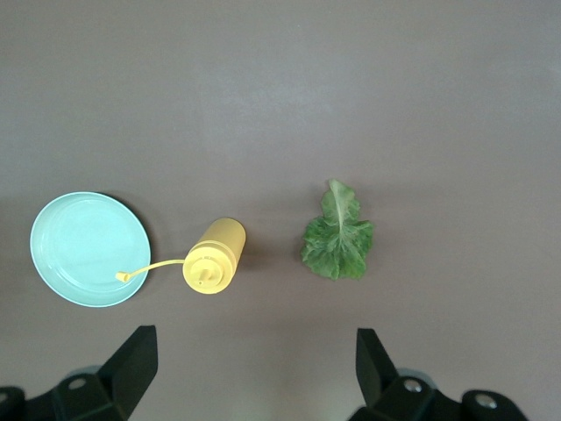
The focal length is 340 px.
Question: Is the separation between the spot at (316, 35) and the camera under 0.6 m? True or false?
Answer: True.

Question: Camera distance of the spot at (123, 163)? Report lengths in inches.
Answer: About 21.7 in.

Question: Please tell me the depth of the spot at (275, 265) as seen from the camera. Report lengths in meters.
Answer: Depth: 0.584 m.

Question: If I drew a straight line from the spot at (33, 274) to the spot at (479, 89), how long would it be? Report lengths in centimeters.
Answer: roughly 80.5 cm

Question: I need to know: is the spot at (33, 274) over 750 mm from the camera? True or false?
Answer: False.

